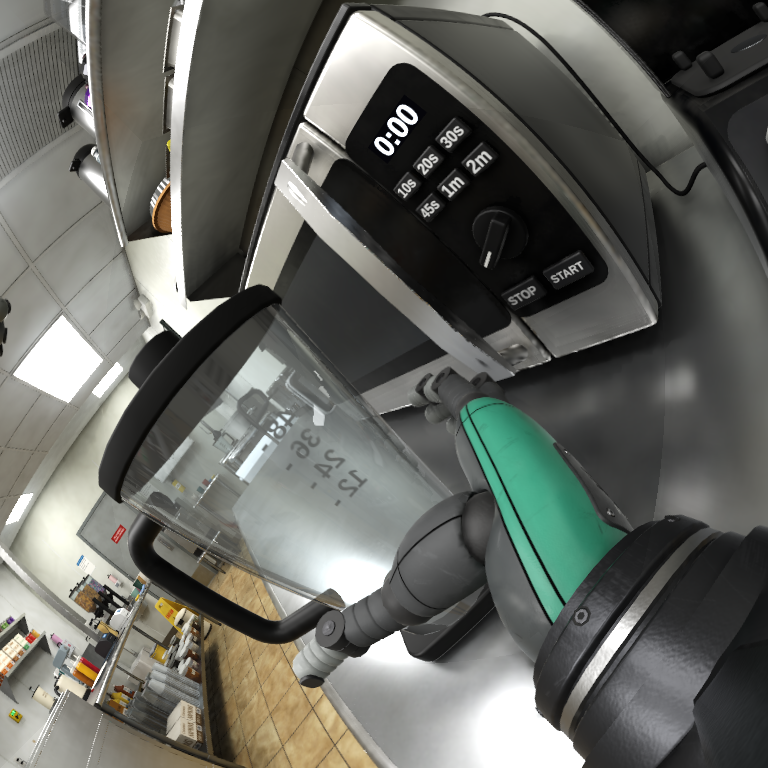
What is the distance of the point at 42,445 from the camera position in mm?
2320

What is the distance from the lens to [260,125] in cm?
65.0

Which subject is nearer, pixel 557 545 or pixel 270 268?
pixel 557 545

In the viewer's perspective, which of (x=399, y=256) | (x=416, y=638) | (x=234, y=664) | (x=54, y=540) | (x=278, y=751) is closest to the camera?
(x=416, y=638)

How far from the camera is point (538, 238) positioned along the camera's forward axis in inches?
7.70

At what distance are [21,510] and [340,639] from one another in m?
6.090

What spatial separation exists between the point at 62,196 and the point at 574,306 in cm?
212.7

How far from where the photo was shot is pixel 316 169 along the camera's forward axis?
0.241 m

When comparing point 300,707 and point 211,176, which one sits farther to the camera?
point 300,707

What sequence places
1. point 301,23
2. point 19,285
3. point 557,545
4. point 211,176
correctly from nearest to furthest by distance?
point 557,545, point 301,23, point 211,176, point 19,285

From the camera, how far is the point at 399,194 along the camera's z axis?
21.9cm

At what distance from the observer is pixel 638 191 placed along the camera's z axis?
0.865 feet

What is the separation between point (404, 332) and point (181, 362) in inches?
10.10

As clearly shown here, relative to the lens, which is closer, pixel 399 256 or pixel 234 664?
pixel 399 256

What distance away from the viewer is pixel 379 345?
1.283 feet

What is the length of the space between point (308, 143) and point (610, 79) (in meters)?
0.477

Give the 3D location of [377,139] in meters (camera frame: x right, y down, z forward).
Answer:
(-0.004, -0.159, 0.195)

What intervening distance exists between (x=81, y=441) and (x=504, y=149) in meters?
5.983

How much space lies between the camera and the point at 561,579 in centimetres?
6.1

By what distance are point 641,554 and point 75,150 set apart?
6.756 ft

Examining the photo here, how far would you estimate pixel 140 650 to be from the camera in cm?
351.8

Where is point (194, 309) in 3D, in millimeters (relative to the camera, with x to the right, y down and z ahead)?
(-1206, -474, 2028)

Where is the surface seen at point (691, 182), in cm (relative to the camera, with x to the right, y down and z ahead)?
(32.6, -21.4, 23.6)
